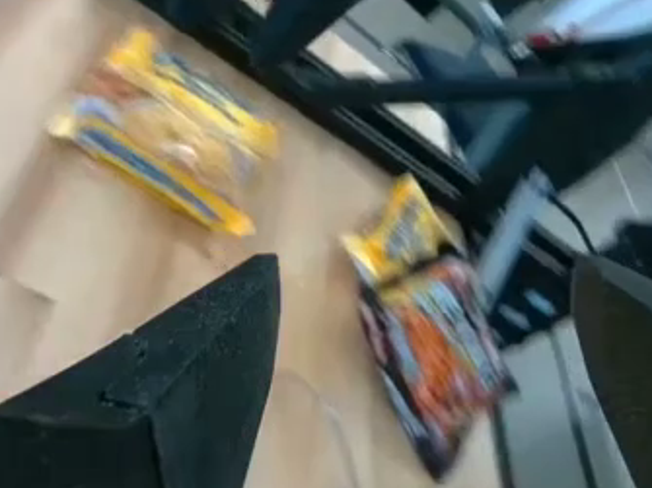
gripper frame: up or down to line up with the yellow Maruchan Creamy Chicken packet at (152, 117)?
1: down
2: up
1: down
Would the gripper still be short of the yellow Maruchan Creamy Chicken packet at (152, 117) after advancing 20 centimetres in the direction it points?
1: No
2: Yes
2: Yes
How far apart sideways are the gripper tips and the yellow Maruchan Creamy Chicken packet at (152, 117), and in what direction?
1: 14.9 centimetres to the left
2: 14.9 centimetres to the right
1: 14.9 centimetres to the left
